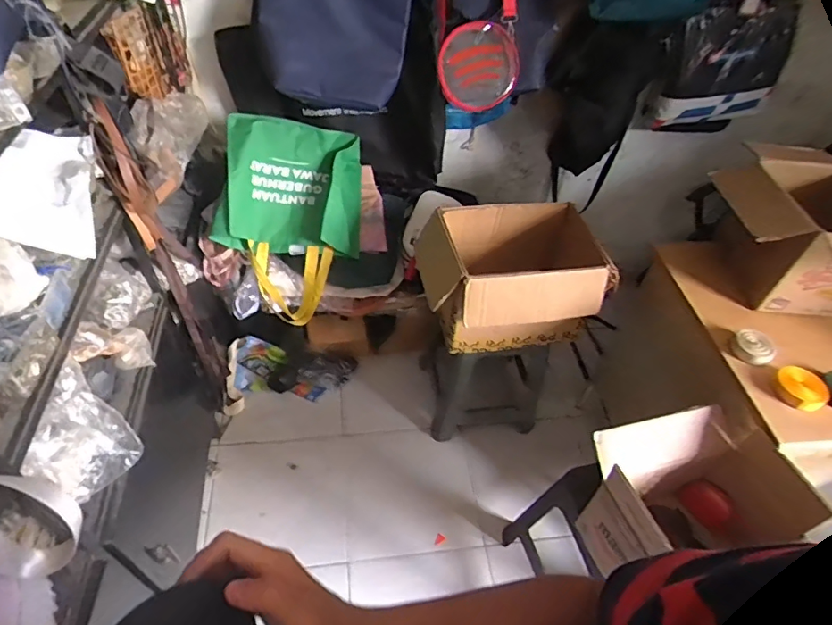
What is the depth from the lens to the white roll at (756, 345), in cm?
107.0
